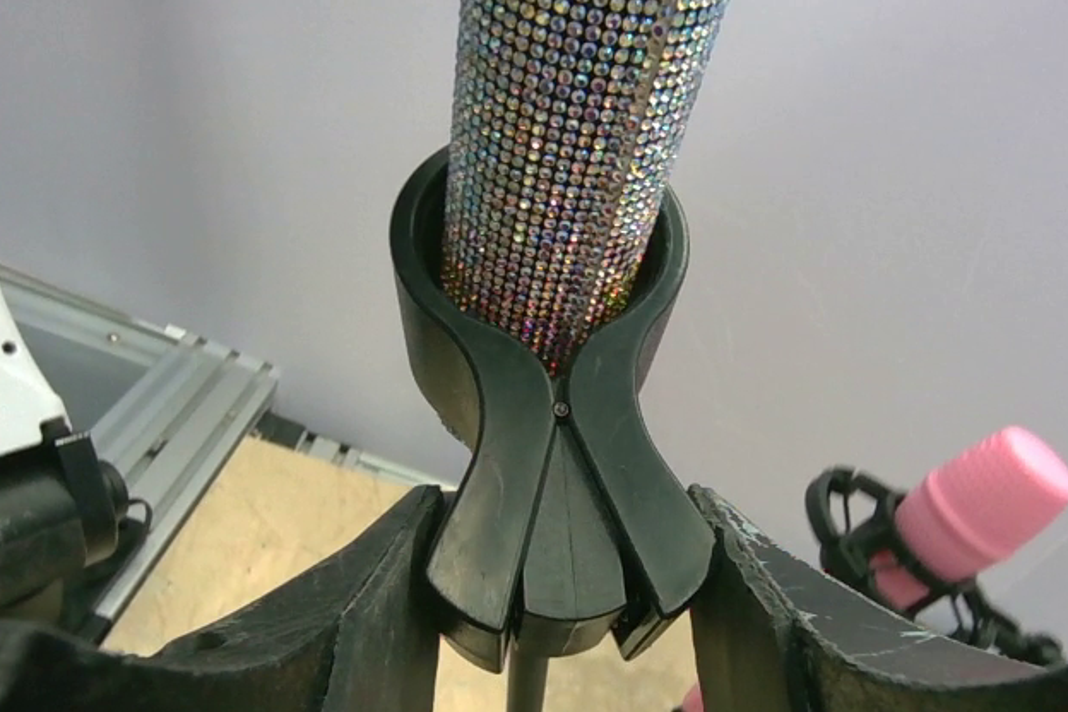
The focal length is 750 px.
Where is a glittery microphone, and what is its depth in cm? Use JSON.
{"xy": [581, 62], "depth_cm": 9.8}
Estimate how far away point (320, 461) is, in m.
0.60
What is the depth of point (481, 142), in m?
0.11
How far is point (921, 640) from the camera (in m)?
0.08
